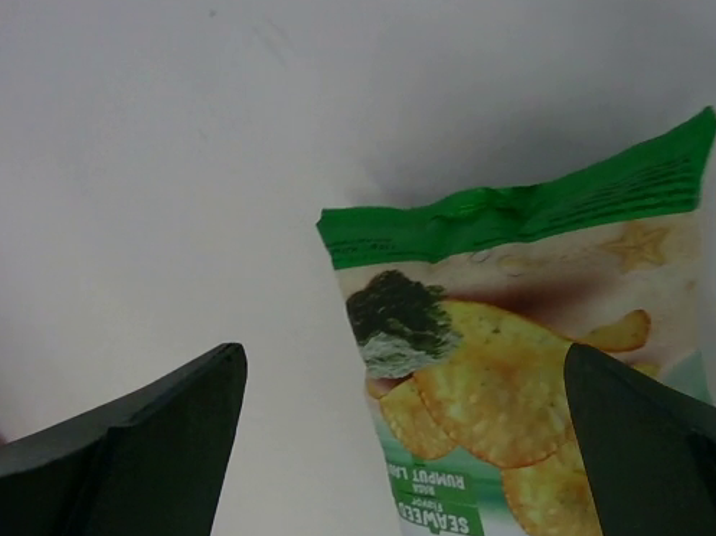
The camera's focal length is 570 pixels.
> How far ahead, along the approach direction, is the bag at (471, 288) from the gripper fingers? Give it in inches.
2.2
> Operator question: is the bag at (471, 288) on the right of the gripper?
Yes
